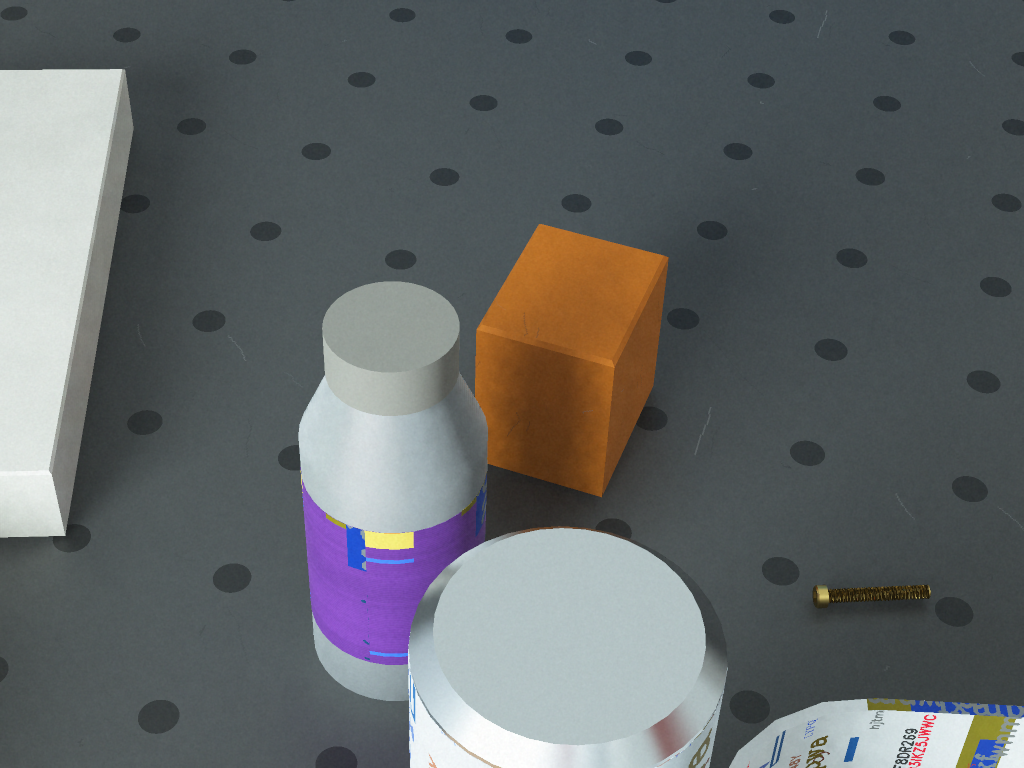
the block seen at column 569, row 357–the point at column 604, row 382 distance (m) = 0.011
distance from camera to the point at column 604, row 382 (m) = 0.458
the block seen at column 569, row 357 vs the point at column 121, row 140 nearer camera = block seen at column 569, row 357
